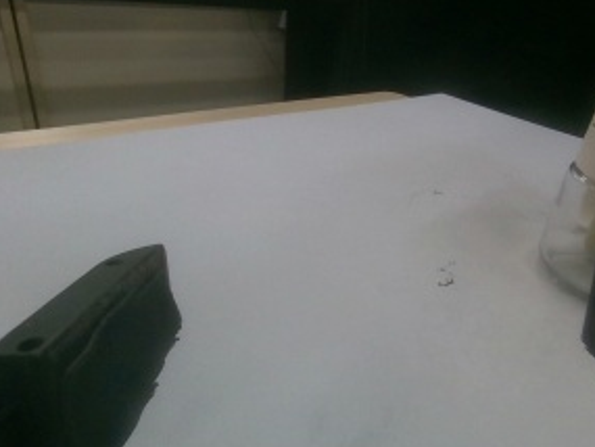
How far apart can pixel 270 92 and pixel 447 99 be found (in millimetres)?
1292

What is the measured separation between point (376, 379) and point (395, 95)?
63.6 cm

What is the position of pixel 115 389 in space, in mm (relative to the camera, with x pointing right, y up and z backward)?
(-27, -25, -69)

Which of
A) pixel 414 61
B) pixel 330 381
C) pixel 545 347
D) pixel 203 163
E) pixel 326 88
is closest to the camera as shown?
pixel 330 381

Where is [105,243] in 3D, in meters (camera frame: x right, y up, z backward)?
(-0.112, -0.012, -0.275)

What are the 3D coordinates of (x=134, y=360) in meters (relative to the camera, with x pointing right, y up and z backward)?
(-0.026, -0.022, -0.074)

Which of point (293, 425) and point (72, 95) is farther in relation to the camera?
point (72, 95)

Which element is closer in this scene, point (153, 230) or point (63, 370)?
point (63, 370)

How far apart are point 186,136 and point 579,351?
1.172ft

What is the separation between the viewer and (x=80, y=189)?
0.33m

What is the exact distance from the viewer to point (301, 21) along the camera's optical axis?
1535 millimetres

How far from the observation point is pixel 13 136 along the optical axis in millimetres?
405

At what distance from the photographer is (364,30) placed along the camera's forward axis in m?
1.29

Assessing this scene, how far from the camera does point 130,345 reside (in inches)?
2.88

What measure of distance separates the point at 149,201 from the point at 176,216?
1.10 inches

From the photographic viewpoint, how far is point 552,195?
0.39 meters

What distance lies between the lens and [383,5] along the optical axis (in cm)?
115.9

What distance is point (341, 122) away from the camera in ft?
1.71

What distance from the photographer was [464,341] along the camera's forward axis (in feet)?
0.72

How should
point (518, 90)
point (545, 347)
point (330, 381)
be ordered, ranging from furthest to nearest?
1. point (518, 90)
2. point (545, 347)
3. point (330, 381)

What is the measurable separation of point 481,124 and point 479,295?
15.27 inches

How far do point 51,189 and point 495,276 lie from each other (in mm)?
302

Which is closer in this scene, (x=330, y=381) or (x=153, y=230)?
(x=330, y=381)
